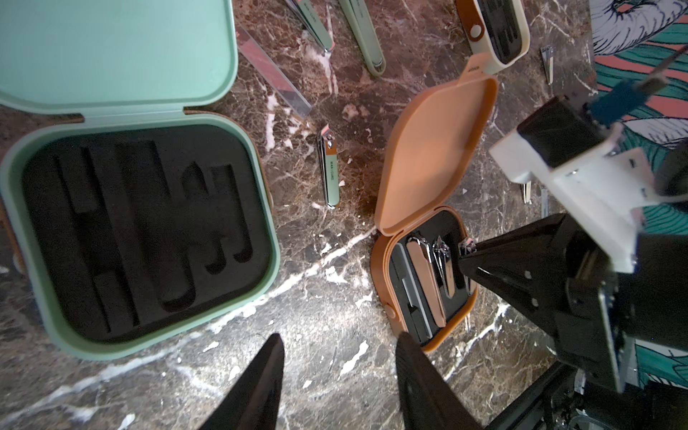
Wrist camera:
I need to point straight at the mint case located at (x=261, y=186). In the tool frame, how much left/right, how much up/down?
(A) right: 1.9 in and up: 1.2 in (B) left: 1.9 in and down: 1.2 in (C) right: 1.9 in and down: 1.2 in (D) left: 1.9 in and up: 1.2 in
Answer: (D)
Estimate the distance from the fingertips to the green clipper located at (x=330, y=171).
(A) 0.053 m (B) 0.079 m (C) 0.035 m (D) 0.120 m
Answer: (D)
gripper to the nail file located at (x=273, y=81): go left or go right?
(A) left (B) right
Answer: (A)
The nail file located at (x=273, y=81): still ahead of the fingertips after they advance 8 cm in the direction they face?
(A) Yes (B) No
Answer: (A)
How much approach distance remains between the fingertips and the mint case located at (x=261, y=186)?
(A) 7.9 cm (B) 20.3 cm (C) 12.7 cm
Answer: (A)
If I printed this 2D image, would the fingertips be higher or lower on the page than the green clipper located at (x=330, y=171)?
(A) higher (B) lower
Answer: (B)
